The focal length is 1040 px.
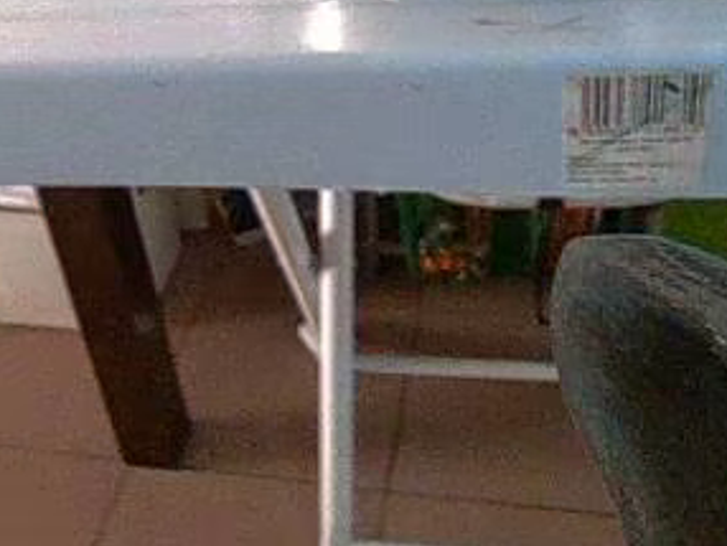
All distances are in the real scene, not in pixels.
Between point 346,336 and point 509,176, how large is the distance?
1.844 ft

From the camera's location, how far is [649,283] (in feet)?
0.31

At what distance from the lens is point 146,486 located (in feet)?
3.71

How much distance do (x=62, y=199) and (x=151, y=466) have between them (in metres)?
0.36

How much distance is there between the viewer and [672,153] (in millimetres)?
274

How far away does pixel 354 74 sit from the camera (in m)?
0.27

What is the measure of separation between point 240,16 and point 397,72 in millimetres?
57

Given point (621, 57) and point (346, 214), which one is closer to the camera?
point (621, 57)

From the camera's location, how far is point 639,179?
0.28 meters

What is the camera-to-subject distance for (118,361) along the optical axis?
104.3 cm

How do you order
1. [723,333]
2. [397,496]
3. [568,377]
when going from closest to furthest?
[723,333]
[568,377]
[397,496]

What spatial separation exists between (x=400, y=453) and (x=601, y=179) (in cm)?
88.8

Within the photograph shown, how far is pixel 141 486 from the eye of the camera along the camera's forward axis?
1.13 metres

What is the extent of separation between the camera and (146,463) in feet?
3.75

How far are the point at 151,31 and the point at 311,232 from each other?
538 millimetres

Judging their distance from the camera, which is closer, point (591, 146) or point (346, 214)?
point (591, 146)

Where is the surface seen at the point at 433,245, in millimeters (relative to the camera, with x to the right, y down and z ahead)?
(78, -35, 1237)

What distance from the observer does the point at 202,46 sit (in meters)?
0.28

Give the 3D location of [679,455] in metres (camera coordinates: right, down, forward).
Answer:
(0.025, 0.014, 0.088)

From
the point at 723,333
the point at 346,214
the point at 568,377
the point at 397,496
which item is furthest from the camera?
the point at 397,496

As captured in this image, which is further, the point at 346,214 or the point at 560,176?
the point at 346,214

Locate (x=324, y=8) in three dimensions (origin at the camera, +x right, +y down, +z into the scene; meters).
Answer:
(-0.011, -0.077, 0.298)
